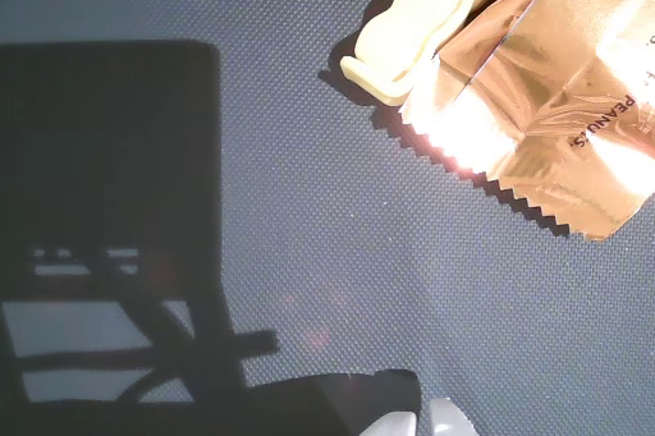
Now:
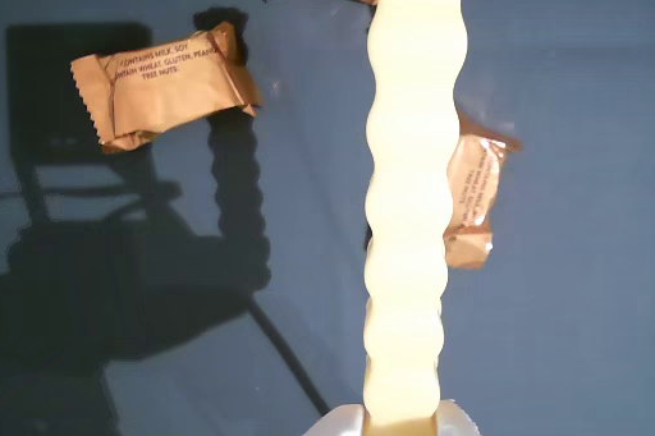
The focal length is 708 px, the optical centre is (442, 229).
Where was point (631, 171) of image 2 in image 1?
out of view
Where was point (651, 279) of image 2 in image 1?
out of view
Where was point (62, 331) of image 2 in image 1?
out of view
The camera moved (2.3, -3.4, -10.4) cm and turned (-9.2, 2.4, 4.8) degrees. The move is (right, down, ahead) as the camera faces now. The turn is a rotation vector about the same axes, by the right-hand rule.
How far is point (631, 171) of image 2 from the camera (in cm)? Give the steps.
In image 1: out of view, so can't triangulate
Depth: about 22.7 cm
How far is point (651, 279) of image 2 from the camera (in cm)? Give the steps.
In image 1: out of view, so can't triangulate
Depth: about 23.4 cm
